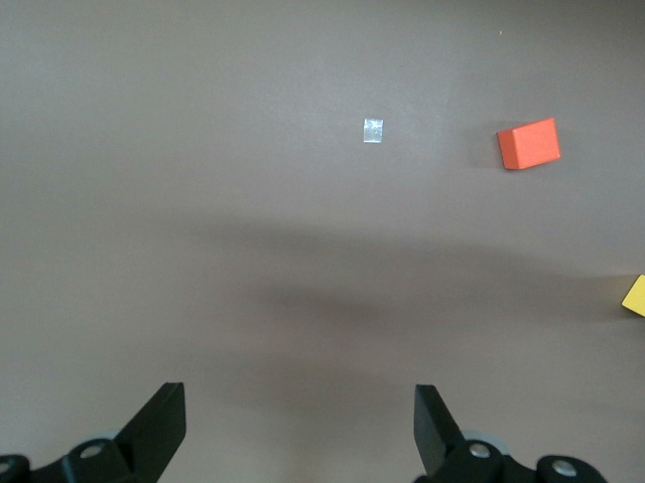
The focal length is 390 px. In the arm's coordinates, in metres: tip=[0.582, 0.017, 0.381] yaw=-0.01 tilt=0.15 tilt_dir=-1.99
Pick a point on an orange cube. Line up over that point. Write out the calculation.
Orange cube: at (529, 145)
Spot straight below the gripper: (335, 227)
Gap right in the picture ≈ 0.236 m
Gap up in the picture ≈ 0.106 m
Picture right, in the arm's axes = (cos(yaw), sin(yaw)) = (cos(-0.01), sin(-0.01)) = (1.000, -0.010)
Picture up, in the arm's axes = (-sin(yaw), cos(yaw)) = (0.010, 1.000)
Move = gap right × picture right + gap up × picture up = 0.236 × (1.000, -0.010) + 0.106 × (0.010, 1.000) = (0.237, 0.104) m
Target = tip + move = (0.582, 0.017) + (0.237, 0.104) = (0.819, 0.121) m
Distance to move = √(0.237² + 0.104²) = 0.259 m
Lined up before the move (within 0.02 m)? 0.259 ≥ 0.02, so no
